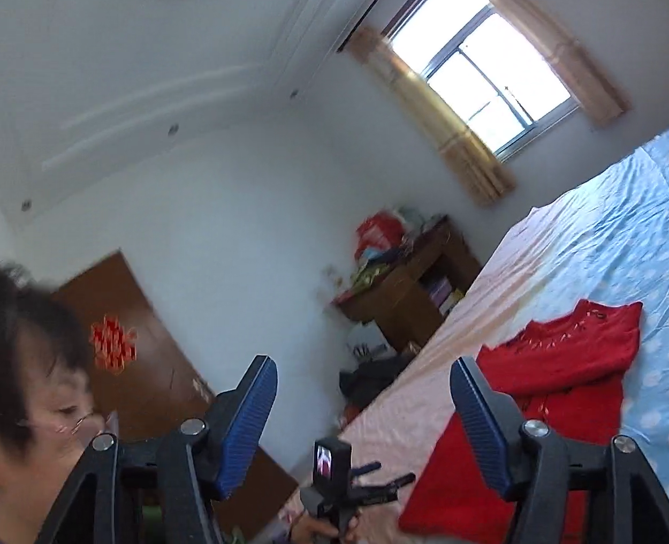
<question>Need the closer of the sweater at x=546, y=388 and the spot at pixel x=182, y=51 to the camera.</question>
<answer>The sweater at x=546, y=388.</answer>
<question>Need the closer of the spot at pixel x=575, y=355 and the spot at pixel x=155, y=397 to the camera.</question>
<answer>The spot at pixel x=575, y=355.</answer>
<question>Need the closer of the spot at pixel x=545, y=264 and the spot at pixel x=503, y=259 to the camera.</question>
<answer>The spot at pixel x=545, y=264.</answer>
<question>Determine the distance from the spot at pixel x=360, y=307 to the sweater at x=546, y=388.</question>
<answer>Approximately 197cm.</answer>
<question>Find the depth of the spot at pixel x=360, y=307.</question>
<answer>Approximately 240cm.</answer>
